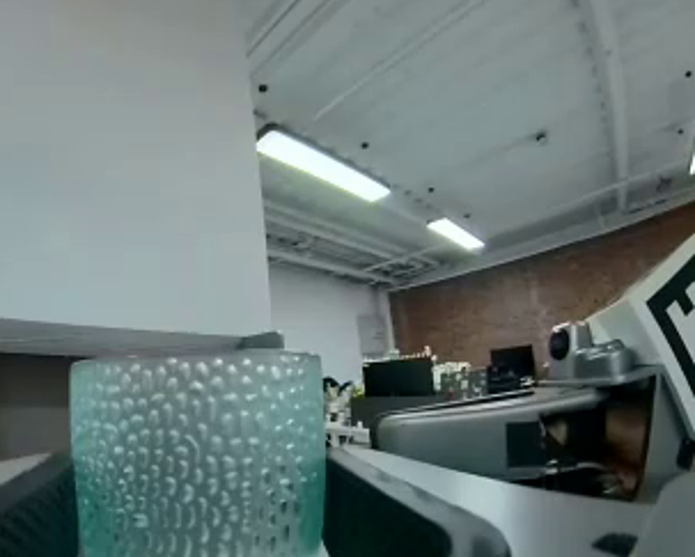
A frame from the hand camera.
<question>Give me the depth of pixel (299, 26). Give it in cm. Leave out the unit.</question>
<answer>167.2</answer>
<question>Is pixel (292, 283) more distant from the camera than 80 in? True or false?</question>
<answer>true</answer>
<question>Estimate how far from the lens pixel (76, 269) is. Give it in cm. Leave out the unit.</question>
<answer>49.6</answer>
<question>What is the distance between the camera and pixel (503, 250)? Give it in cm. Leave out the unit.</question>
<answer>555.7</answer>
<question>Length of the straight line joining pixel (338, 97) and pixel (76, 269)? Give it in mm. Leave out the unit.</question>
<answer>2156</answer>
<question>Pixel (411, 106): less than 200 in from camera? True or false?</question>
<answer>true</answer>
